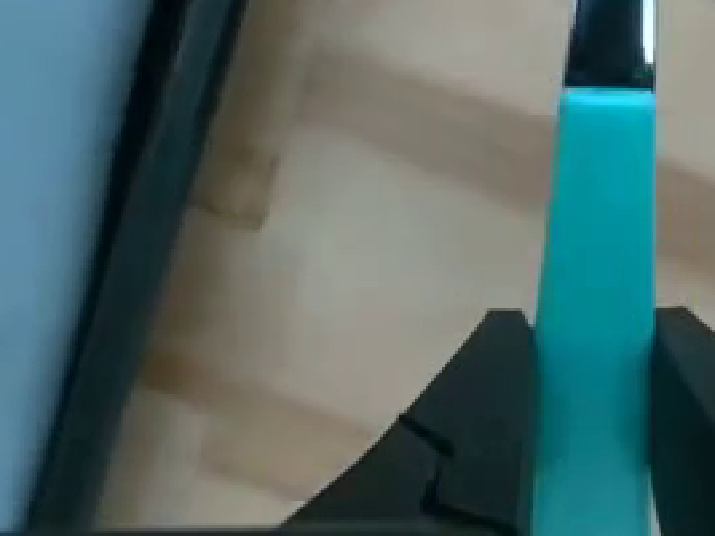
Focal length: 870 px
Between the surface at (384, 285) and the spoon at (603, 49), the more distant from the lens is the surface at (384, 285).
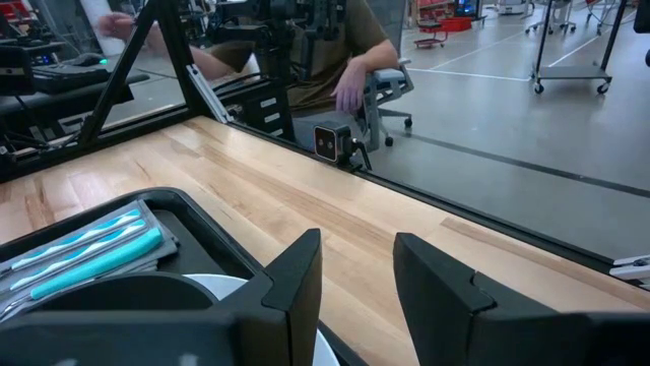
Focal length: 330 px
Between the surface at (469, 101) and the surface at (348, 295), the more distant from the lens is the surface at (469, 101).
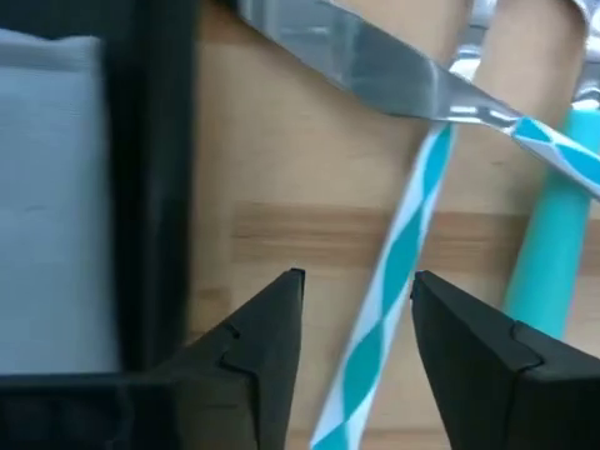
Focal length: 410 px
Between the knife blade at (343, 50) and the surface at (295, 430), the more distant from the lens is the surface at (295, 430).
